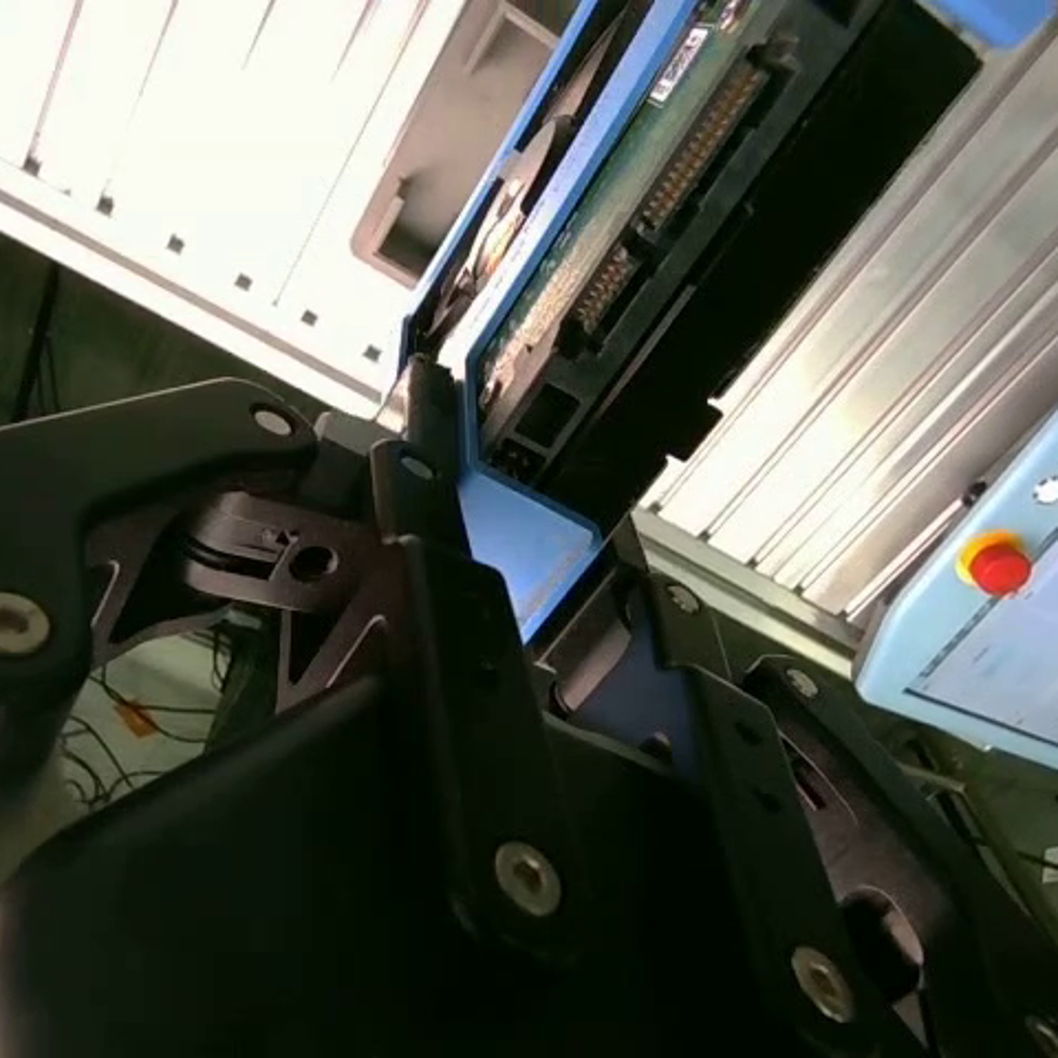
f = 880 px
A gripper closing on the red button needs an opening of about 31 millimetres.
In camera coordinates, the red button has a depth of 488 millimetres.
